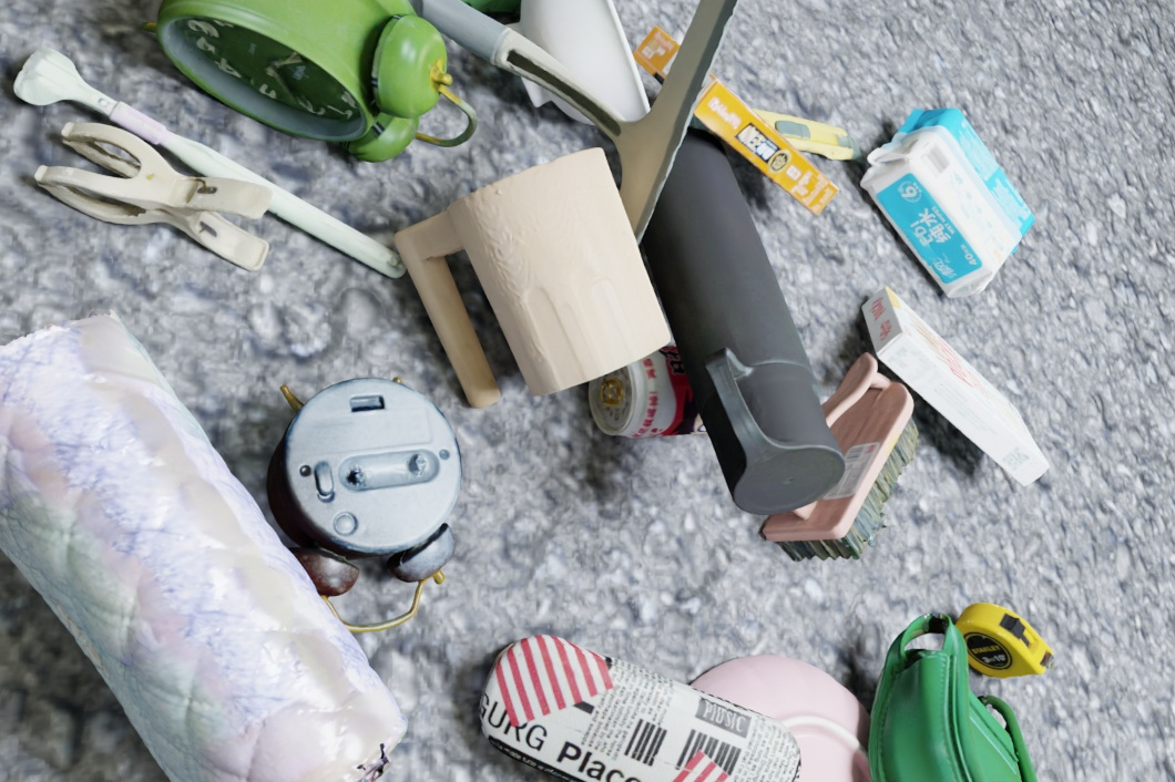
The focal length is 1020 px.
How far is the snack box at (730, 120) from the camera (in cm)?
64.9
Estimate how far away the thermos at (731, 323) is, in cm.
56.1
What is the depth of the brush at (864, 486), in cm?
65.8
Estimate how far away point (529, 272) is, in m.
0.481
